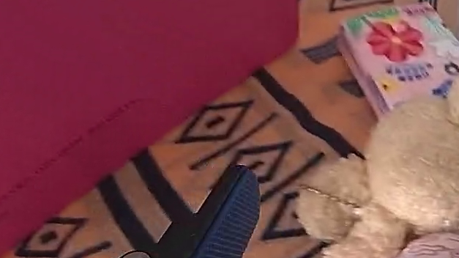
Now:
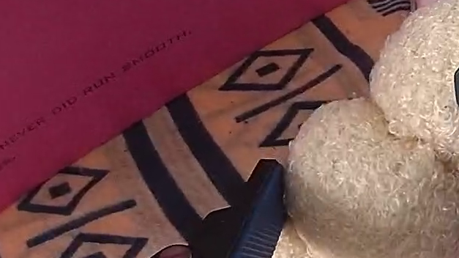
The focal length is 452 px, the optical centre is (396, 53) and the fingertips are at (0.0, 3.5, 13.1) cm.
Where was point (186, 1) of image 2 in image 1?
[134, 74]
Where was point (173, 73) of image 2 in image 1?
[133, 132]
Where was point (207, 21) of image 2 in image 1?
[156, 87]
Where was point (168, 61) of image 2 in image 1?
[128, 123]
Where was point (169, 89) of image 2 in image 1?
[132, 145]
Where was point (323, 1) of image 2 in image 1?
[259, 58]
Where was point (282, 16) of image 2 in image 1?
[223, 74]
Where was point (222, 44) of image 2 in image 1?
[173, 104]
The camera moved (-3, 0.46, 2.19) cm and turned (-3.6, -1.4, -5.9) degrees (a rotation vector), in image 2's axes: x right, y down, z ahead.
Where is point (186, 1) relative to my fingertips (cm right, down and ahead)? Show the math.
Match in image 1: (134, 74)
Lens distortion: too large to triangulate
Depth ≈ 13.9 cm
Right of the camera ≈ -7.0 cm
Down from the camera ≈ -1.7 cm
From the fingertips = (right, down, depth) - fingertips = (-7.0, -1.7, 13.9) - (0.0, 3.5, 13.1) = (-7.0, -5.2, 0.8) cm
Between the fingers? no
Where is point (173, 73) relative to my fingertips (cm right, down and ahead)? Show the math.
Match in image 1: (133, 132)
Lens distortion: too large to triangulate
Depth ≈ 15.6 cm
Right of the camera ≈ -8.5 cm
Down from the camera ≈ 0.7 cm
From the fingertips = (right, down, depth) - fingertips = (-8.5, 0.7, 15.6) - (0.0, 3.5, 13.1) = (-8.5, -2.8, 2.5) cm
Between the fingers? no
